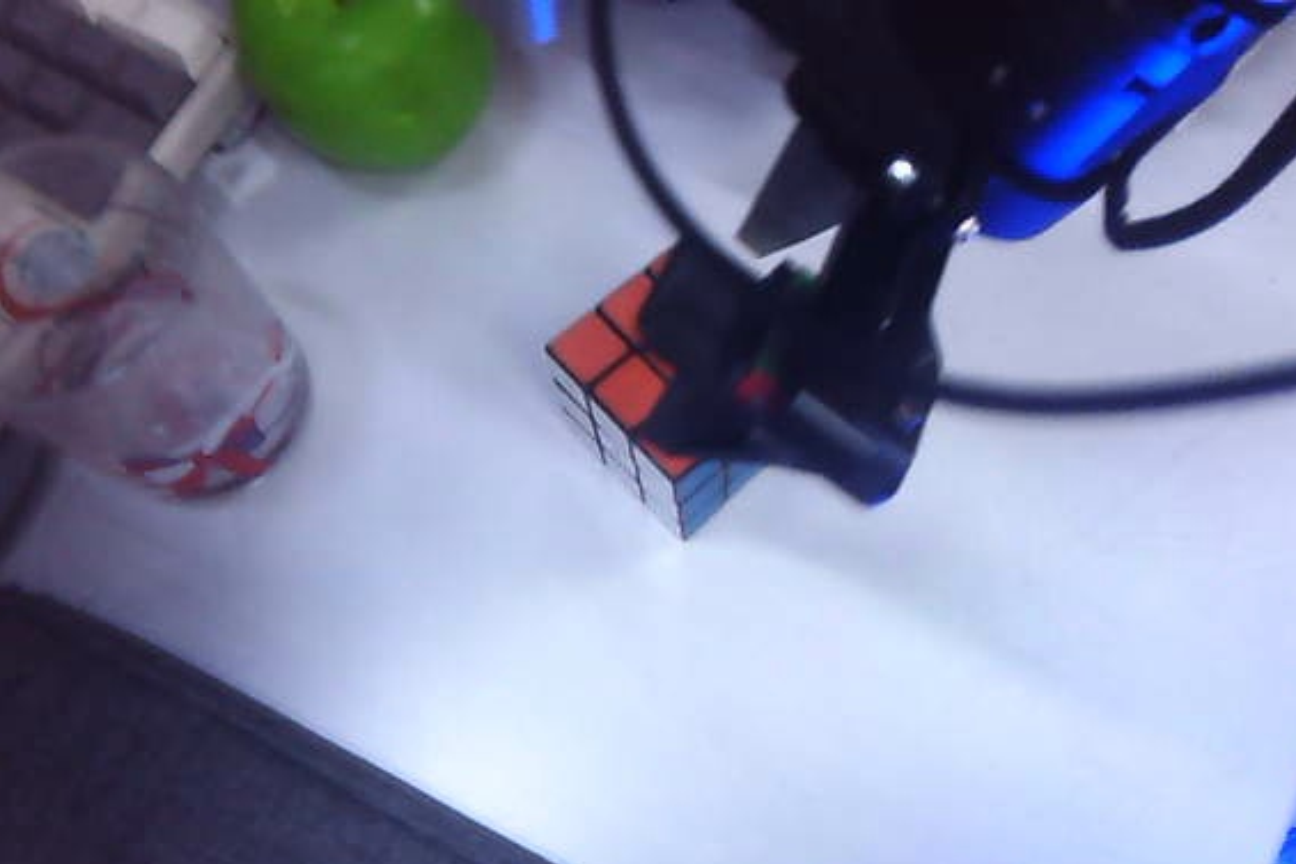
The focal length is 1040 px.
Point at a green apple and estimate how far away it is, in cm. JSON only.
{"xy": [381, 81], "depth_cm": 33.1}
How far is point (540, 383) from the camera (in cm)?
36.1
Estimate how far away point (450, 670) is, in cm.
33.5
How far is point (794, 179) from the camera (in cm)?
27.2
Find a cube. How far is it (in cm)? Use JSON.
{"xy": [611, 379], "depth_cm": 29.7}
